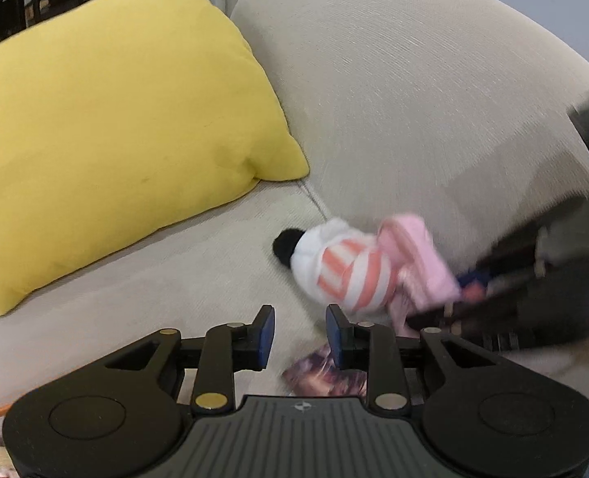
I'd like the distance from the camera to the spot at pixel (179, 169). Report lengths in cm.
21.7

Please report the distance between the lens and the spot at pixel (350, 347). Report lengths in cm.
8.9

Using depth, how far is the spot at pixel (509, 206) from the spot at pixel (388, 277) (cm)?
9.6

So which is further, the spot at pixel (105, 98) or the spot at pixel (495, 79)?
spot at pixel (105, 98)

Would you say the spot at pixel (81, 375) is behind the spot at pixel (509, 206), depth-wise, from the camera's view? (yes/no)
No.

